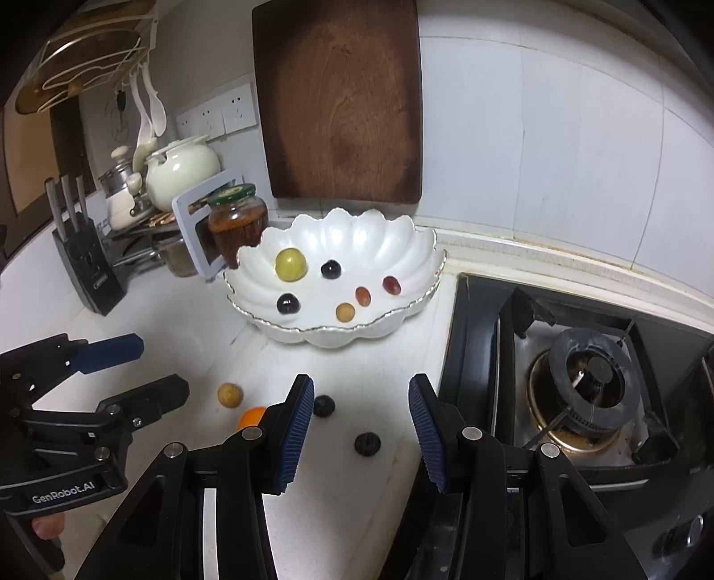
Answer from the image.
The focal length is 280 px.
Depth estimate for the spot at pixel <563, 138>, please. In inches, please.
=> About 10.0 in.
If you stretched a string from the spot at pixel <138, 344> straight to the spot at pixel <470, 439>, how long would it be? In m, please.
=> Somewhere around 0.202 m.
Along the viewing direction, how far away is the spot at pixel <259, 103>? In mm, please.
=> Depth: 350 mm.
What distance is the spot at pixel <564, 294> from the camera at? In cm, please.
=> 33.8 cm, roughly.
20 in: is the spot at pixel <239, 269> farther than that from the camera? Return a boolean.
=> false
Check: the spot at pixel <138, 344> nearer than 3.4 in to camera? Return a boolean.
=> false
